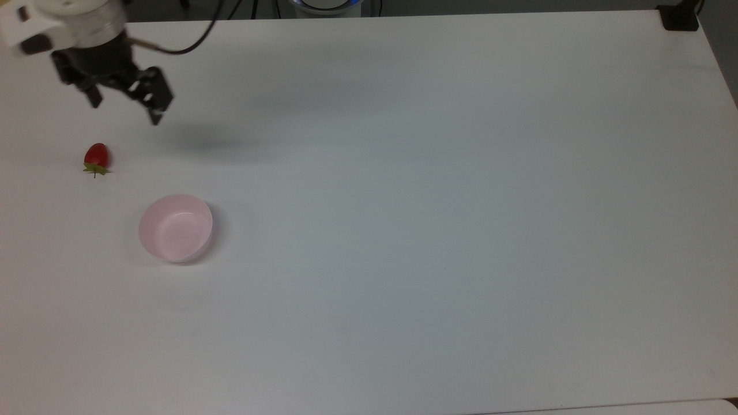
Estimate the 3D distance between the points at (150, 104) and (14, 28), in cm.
18.1
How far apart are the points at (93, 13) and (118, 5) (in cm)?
3.9
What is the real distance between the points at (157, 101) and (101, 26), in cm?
13.3
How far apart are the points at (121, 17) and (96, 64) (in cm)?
6.7
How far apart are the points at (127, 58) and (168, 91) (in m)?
0.07
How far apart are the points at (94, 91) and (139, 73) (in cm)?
11.7
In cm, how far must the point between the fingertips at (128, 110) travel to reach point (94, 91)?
4.9
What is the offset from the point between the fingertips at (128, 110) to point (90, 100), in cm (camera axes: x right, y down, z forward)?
-4.3, -1.1, -2.2
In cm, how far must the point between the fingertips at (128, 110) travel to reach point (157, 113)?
5.9
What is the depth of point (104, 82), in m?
0.68
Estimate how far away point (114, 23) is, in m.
0.58
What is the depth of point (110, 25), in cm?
57.7
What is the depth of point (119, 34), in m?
0.61
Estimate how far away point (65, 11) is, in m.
0.53
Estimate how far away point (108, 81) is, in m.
0.66
